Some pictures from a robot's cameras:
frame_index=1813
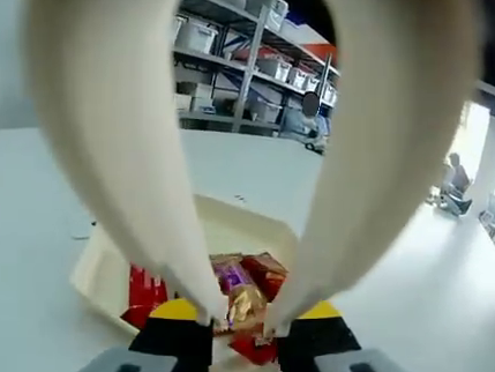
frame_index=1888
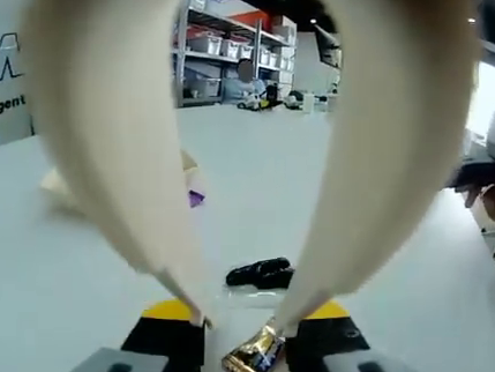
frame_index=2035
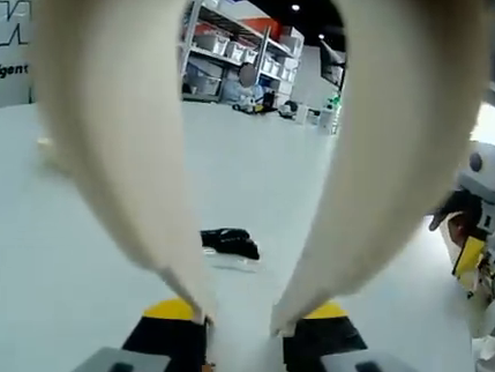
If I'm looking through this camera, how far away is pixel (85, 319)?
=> About 0.10 m
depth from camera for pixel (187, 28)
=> About 2.12 m
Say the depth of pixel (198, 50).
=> About 2.39 m
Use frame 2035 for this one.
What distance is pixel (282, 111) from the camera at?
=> About 1.59 m
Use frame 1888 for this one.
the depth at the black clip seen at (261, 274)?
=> About 0.16 m
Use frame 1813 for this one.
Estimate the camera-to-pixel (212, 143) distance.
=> About 0.76 m
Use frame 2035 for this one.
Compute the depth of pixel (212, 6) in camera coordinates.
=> About 2.22 m
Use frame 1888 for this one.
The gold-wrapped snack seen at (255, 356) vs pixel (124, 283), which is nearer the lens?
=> The gold-wrapped snack seen at (255, 356)
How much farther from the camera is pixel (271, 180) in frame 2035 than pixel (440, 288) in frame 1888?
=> 0.22 m
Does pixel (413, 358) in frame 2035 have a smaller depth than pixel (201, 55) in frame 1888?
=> Yes
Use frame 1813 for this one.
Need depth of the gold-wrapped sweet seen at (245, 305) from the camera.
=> About 0.15 m
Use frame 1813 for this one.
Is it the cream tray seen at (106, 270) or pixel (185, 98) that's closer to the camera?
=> The cream tray seen at (106, 270)
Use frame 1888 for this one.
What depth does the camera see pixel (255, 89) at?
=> About 2.44 m
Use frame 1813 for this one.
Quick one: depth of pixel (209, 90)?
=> About 2.39 m
